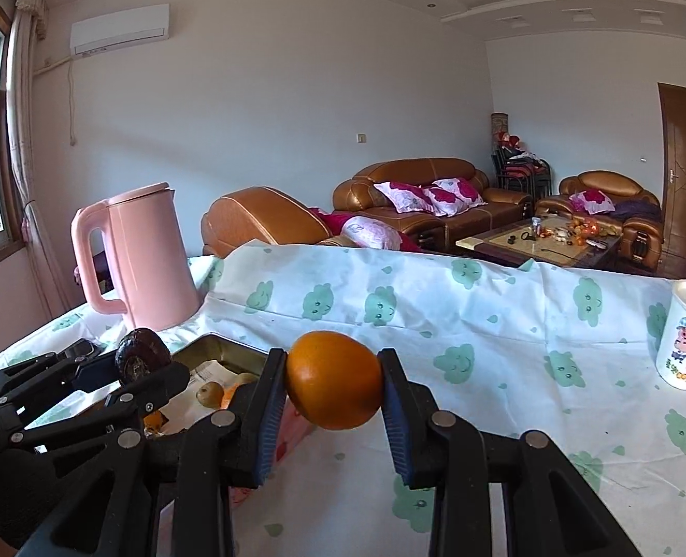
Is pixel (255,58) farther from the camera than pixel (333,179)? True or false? false
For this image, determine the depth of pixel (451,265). 0.41 metres
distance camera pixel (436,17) 2.90 metres
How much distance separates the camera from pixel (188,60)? 1.81 metres
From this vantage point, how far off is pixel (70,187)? 1.58 metres
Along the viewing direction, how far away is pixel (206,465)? 0.06 metres
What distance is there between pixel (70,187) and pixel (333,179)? 2.24 metres
